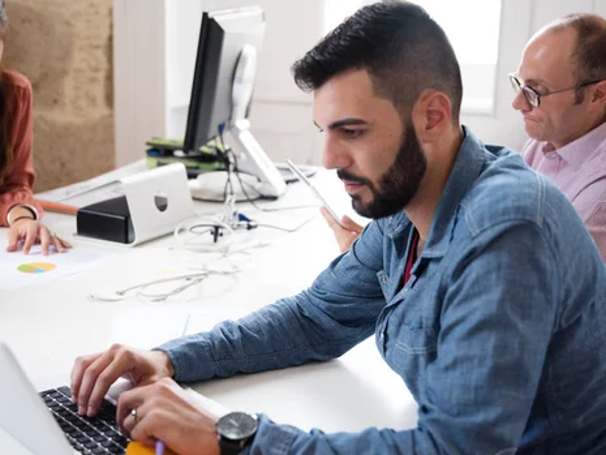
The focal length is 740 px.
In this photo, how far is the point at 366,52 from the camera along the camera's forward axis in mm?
1029

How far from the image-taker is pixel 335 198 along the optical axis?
7.99ft

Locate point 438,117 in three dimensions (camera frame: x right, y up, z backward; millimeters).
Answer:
(190, 154, -1045)

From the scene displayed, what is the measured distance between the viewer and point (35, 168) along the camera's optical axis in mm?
3644

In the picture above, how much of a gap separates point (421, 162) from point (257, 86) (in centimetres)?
256

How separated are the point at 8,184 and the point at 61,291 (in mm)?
772

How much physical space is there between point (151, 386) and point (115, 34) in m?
2.74

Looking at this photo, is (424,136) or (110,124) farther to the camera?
(110,124)

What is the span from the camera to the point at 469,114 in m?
3.06

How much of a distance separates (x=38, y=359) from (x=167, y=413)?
41cm

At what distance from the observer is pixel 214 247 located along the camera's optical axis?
191 centimetres

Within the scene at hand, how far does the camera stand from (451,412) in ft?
2.76

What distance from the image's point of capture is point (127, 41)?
3.39m

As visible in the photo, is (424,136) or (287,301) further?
(287,301)

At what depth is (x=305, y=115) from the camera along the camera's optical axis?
3.44 metres

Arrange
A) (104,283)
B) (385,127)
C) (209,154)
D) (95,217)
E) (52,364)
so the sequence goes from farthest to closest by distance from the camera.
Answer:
(209,154) > (95,217) > (104,283) > (52,364) > (385,127)

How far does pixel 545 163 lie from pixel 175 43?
2.02 meters

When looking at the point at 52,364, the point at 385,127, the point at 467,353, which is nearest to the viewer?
the point at 467,353

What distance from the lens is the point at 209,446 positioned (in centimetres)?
89

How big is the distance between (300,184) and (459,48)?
1.10 metres

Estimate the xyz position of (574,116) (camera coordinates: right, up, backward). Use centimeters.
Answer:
(72, 29, -198)

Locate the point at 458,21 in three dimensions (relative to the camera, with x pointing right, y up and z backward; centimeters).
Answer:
(68, 90, -324)

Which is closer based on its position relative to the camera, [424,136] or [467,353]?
[467,353]
